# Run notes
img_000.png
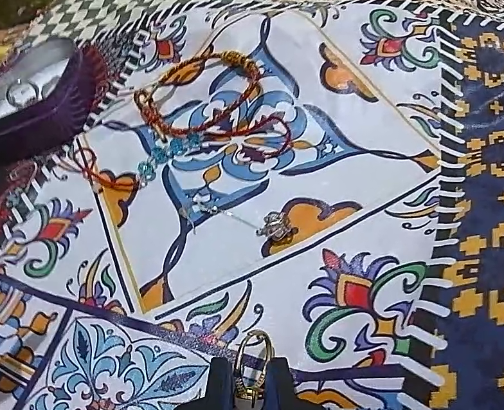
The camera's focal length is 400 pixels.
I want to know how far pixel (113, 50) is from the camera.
27.1 centimetres
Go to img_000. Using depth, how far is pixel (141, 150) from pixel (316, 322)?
12.3 centimetres
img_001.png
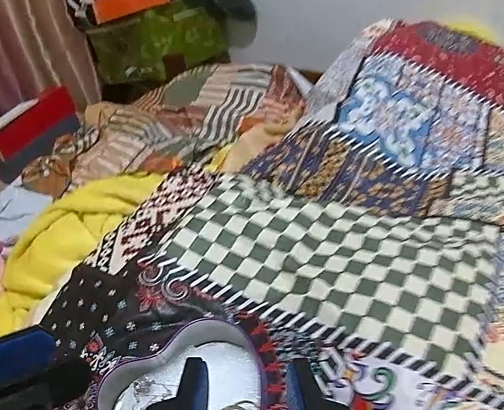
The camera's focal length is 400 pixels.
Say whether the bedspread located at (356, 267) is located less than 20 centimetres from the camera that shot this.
no
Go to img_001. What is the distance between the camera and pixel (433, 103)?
52.5 centimetres
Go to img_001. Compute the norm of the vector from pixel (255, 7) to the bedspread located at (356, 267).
155.9 centimetres
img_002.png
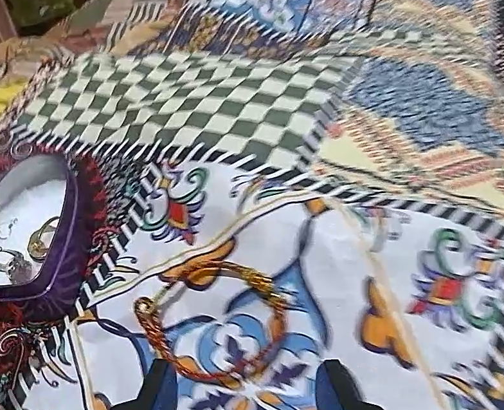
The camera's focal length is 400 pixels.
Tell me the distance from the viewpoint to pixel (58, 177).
22.0 centimetres
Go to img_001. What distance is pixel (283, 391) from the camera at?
22.3 centimetres
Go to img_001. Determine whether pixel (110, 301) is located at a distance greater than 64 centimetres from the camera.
no
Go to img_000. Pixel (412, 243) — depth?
13.5 centimetres
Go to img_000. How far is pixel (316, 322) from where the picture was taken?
12.5 centimetres
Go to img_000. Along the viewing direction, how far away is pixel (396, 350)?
9.9 centimetres
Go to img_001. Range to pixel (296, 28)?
152.0 centimetres
